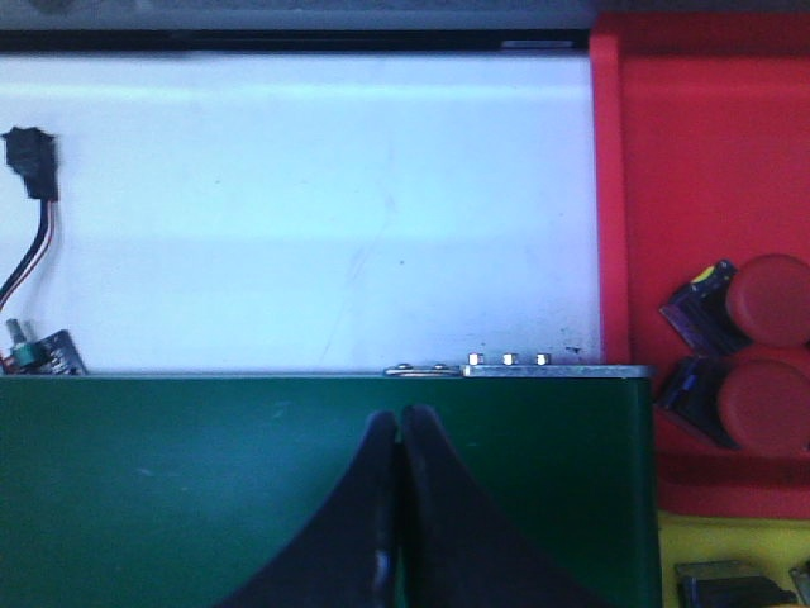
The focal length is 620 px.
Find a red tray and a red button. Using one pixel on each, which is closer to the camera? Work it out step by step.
Red tray: pixel (701, 95), depth ≈ 34.1 cm
Red button: pixel (763, 399), depth ≈ 24.4 cm
Depths: 24.4 < 34.1
Closer: red button
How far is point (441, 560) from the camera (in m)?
0.069
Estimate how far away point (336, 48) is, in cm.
35.2
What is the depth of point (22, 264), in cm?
32.8
